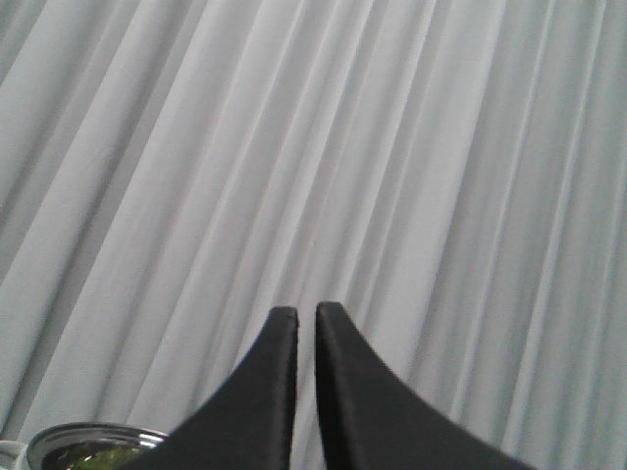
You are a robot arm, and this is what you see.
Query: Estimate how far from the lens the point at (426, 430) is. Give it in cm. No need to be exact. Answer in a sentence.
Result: It's about 7 cm away.
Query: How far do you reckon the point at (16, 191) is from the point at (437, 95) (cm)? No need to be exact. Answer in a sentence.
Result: I get 78 cm.
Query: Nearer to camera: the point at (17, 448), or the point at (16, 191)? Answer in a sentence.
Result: The point at (17, 448) is closest.
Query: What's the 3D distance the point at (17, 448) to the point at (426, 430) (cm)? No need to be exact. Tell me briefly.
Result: About 53 cm apart.
